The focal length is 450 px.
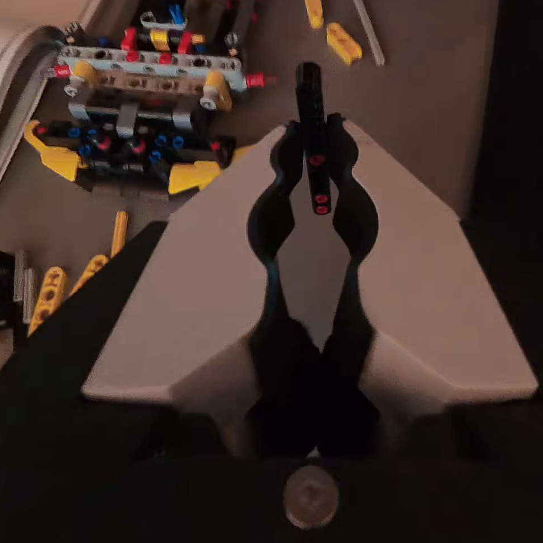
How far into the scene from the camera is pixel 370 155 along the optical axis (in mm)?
111

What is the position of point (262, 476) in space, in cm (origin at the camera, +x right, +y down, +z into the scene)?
(0.0, 2.2, 5.8)

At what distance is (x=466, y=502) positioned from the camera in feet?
0.175

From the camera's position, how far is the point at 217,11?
223 mm

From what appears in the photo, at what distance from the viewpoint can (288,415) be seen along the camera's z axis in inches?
7.25

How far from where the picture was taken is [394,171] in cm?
10.7

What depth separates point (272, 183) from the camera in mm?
105

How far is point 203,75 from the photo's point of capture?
0.655 ft

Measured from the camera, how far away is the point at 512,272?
8.1 cm

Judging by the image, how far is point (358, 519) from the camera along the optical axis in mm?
54
